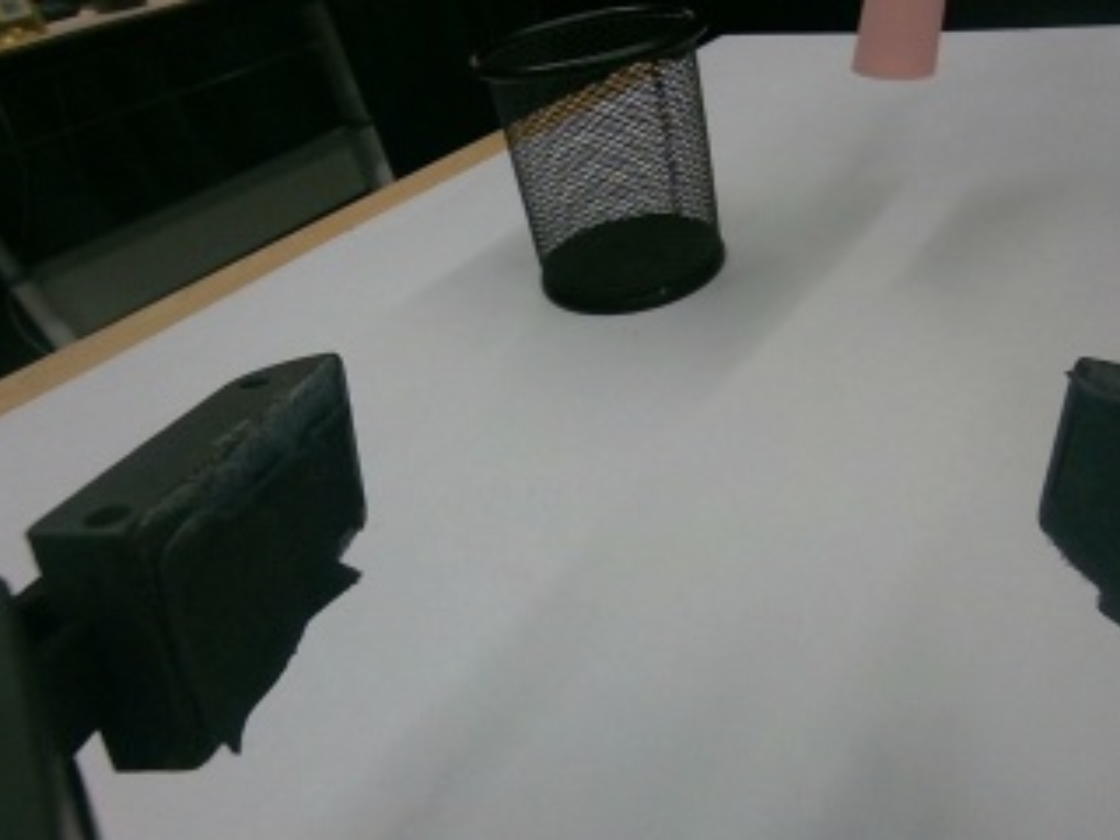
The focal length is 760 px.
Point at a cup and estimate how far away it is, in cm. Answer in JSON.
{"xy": [593, 75], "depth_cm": 25.8}
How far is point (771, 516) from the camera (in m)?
0.21
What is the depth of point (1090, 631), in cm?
17.1
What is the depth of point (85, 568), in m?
0.06
